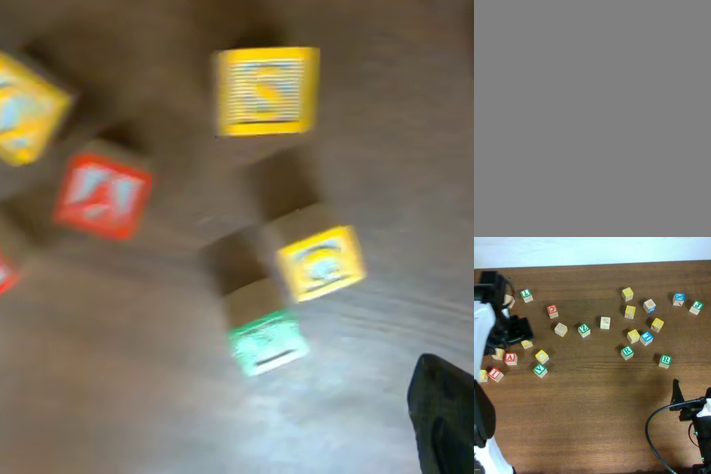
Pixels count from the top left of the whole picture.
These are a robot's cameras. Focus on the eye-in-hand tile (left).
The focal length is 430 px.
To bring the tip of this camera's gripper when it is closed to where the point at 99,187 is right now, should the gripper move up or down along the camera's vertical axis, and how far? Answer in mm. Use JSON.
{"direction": "up", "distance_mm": 54}

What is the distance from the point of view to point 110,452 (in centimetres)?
26.5

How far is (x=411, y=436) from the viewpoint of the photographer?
0.301 feet

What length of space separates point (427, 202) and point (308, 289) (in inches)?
3.04

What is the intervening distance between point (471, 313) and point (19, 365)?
0.257 metres

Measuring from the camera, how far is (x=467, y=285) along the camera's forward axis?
0.250 metres

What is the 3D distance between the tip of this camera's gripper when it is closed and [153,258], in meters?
0.125

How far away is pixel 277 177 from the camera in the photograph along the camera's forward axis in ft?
0.680

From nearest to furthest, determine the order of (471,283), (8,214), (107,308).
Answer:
(8,214) → (107,308) → (471,283)

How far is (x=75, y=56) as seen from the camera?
170 mm

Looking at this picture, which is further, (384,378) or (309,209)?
(384,378)

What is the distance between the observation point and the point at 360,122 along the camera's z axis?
20.3cm

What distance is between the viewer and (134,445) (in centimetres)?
26.5

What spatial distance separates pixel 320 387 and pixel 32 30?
24.2 centimetres

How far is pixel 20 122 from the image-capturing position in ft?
0.489

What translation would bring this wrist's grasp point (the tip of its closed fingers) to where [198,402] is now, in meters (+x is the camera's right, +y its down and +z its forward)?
(-0.009, 0.066, 0.163)

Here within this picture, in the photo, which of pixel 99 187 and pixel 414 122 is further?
pixel 414 122

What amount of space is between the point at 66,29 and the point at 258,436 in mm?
253

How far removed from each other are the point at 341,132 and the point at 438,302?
11.5cm

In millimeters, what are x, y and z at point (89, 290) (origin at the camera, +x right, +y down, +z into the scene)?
(-77, 28, 215)

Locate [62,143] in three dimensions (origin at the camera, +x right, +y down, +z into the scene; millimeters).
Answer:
(-78, -42, 183)

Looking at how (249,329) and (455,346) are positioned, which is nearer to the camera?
(249,329)

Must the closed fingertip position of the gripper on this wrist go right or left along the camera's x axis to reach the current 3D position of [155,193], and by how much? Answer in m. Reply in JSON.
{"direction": "left", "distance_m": 0.023}

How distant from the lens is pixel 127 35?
171 millimetres

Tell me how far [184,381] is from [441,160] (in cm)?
17.7

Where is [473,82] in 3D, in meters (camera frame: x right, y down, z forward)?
(0.102, -0.068, 0.204)

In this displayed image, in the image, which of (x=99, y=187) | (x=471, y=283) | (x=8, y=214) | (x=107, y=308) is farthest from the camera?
(x=471, y=283)
